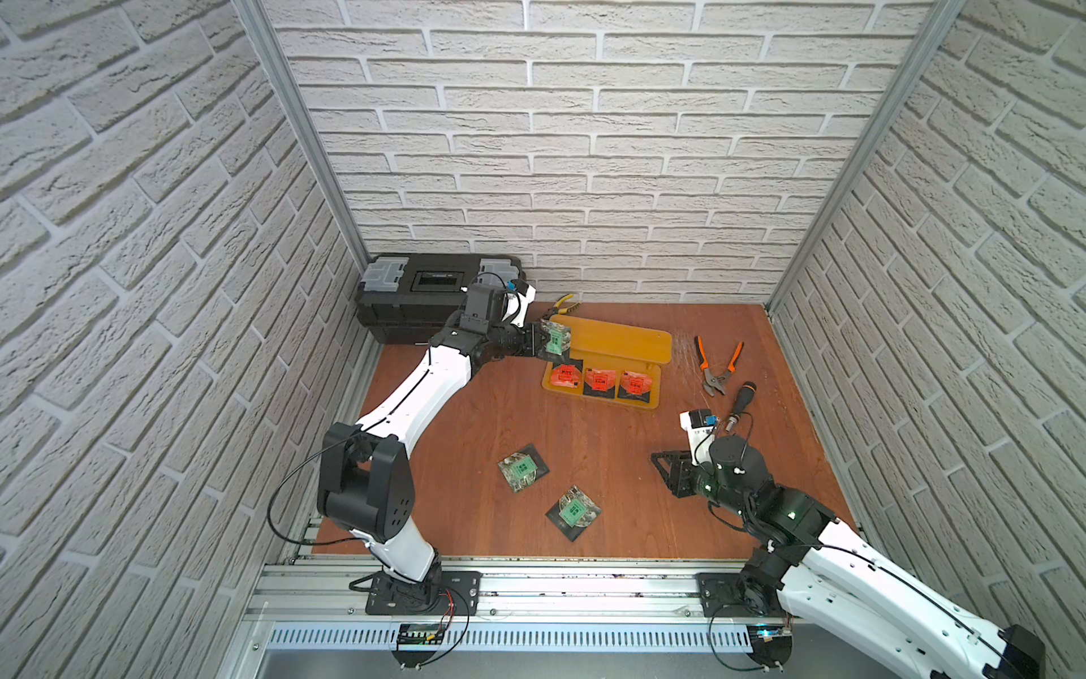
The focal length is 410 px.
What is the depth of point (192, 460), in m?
0.617
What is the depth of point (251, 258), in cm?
72.4
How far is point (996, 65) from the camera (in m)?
0.633
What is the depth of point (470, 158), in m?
0.933
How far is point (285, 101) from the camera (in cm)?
80.7
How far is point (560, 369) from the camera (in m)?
1.067
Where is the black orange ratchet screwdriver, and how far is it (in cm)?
(749, 387), 101.3 cm
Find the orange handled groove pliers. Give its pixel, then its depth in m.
(711, 383), 1.047 m
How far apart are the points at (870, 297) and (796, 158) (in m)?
0.350
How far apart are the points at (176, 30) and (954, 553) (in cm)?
146.0
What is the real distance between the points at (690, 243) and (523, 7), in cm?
65.6
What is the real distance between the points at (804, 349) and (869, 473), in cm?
36.0
